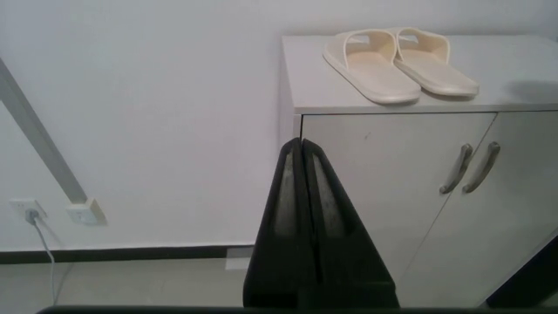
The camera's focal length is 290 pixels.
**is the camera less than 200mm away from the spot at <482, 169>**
no

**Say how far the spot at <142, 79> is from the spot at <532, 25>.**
around 909mm

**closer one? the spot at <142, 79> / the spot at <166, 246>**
the spot at <142, 79>

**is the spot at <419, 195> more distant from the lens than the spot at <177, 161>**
no

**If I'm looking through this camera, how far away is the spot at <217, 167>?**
around 808mm

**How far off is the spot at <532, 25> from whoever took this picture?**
around 650mm

